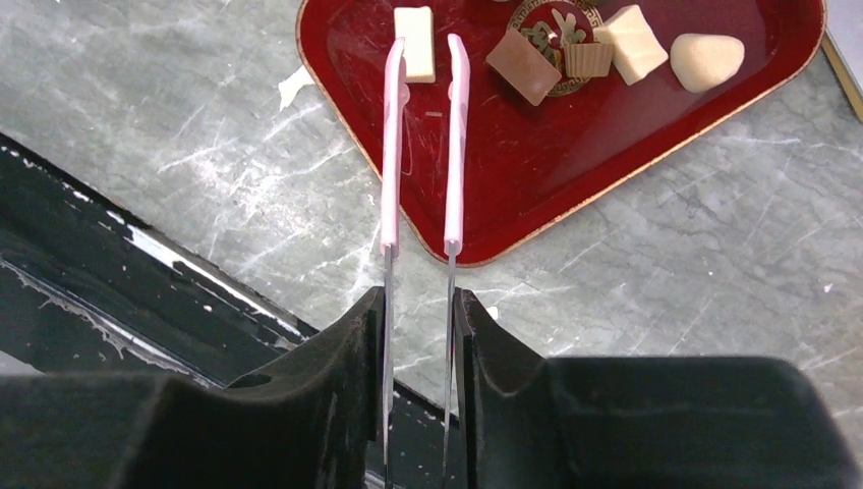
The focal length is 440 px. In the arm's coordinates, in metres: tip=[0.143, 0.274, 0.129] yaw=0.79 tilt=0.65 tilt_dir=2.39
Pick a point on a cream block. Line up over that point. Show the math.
Cream block: at (414, 43)
Going straight down, the gripper lands at: (433, 235)
Error right in the image ≈ -0.009 m
Error up in the image ≈ 0.101 m
Image right, in the arm's axes = (cos(yaw), sin(yaw)) = (cos(0.79), sin(0.79)) = (0.704, 0.710)
Image up, in the arm's axes = (-sin(yaw), cos(yaw)) = (-0.710, 0.704)
Move = error right * image right + error up * image up = -0.009 * (0.704, 0.710) + 0.101 * (-0.710, 0.704) = (-0.078, 0.065) m
Target = tip + move = (0.143, 0.274) + (-0.078, 0.065) = (0.065, 0.339) m
Distance to move = sqrt((-0.078)^2 + 0.065^2) = 0.102 m
Lined up before the move (within 0.02 m)? 0.102 >= 0.02, so no
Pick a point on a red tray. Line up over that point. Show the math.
Red tray: at (488, 204)
Going straight down, the gripper lands at: (433, 235)
Error right in the image ≈ 0.032 m
Error up in the image ≈ 0.016 m
Image right, in the arm's axes = (cos(yaw), sin(yaw)) = (cos(0.79), sin(0.79)) = (0.704, 0.710)
Image up, in the arm's axes = (-sin(yaw), cos(yaw)) = (-0.710, 0.704)
Move = error right * image right + error up * image up = 0.032 * (0.704, 0.710) + 0.016 * (-0.710, 0.704) = (0.011, 0.034) m
Target = tip + move = (0.143, 0.274) + (0.011, 0.034) = (0.154, 0.308) m
Distance to move = sqrt(0.011^2 + 0.034^2) = 0.036 m
Lined up before the move (within 0.02 m)? 0.036 >= 0.02, so no
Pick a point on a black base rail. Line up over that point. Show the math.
Black base rail: at (122, 275)
Going straight down, the gripper lands at: (433, 235)
Error right in the image ≈ -0.191 m
Error up in the image ≈ -0.027 m
Image right, in the arm's axes = (cos(yaw), sin(yaw)) = (cos(0.79), sin(0.79)) = (0.704, 0.710)
Image up, in the arm's axes = (-sin(yaw), cos(yaw)) = (-0.710, 0.704)
Move = error right * image right + error up * image up = -0.191 * (0.704, 0.710) + (-0.027) * (-0.710, 0.704) = (-0.115, -0.155) m
Target = tip + move = (0.143, 0.274) + (-0.115, -0.155) = (0.028, 0.119) m
Distance to move = sqrt((-0.115)^2 + (-0.155)^2) = 0.193 m
Lined up before the move (within 0.02 m)? 0.193 >= 0.02, so no
